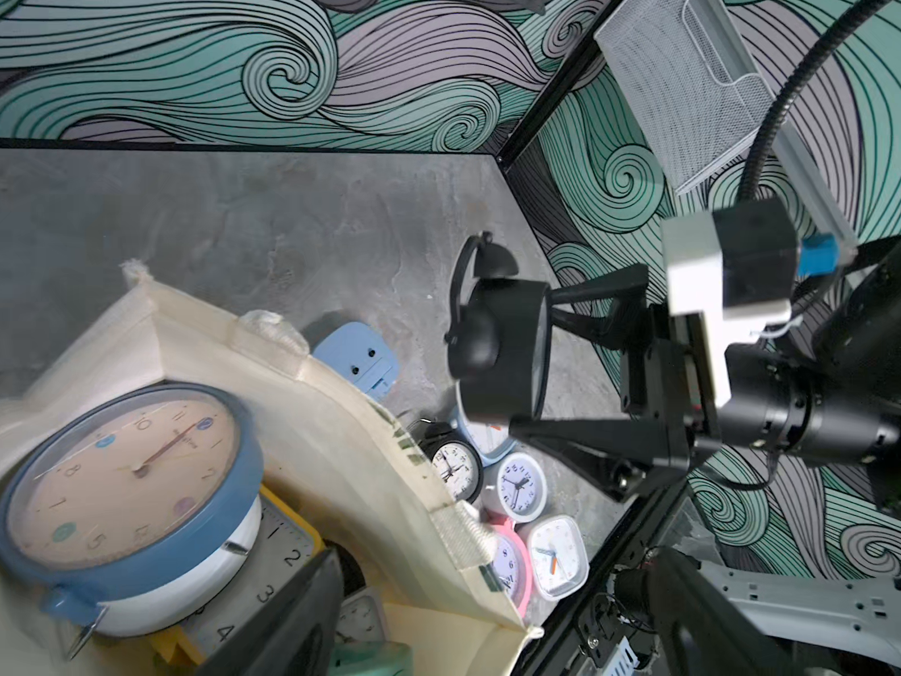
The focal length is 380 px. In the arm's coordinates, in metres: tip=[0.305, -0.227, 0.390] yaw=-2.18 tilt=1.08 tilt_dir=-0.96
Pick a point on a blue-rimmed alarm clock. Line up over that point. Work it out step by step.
Blue-rimmed alarm clock: pixel (126, 521)
Going straight down, the gripper lands at: (286, 564)
Gap right in the picture ≈ -0.108 m
Gap up in the picture ≈ 0.020 m
Picture right, in the arm's axes = (cos(yaw), sin(yaw)) = (cos(-2.18), sin(-2.18)) = (-0.572, -0.820)
Picture up, in the arm's axes = (-sin(yaw), cos(yaw)) = (0.820, -0.572)
Move = gap right × picture right + gap up × picture up = -0.108 × (-0.572, -0.820) + 0.020 × (0.820, -0.572) = (0.078, 0.077) m
New position = tip + move = (0.305, -0.227) + (0.078, 0.077) = (0.383, -0.150) m
Distance to move = √(0.078² + 0.077²) = 0.110 m
Already lined up (within 0.02 m)? 0.110 ≥ 0.02, so no
